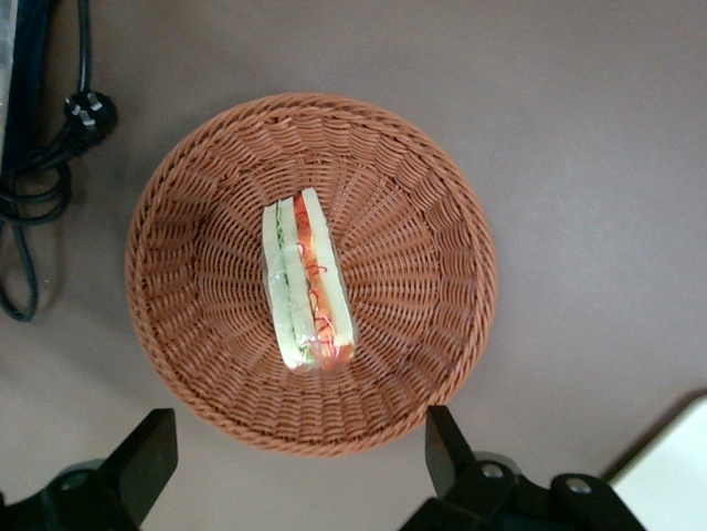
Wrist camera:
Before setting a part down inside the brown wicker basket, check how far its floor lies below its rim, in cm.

Approx. 4.8 cm.

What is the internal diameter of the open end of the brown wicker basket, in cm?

Approx. 27.2 cm.

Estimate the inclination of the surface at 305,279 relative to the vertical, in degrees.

Approx. 43°.

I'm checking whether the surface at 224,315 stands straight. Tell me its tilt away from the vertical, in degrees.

Approx. 72°.

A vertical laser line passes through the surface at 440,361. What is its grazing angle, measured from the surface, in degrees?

Approx. 31°.

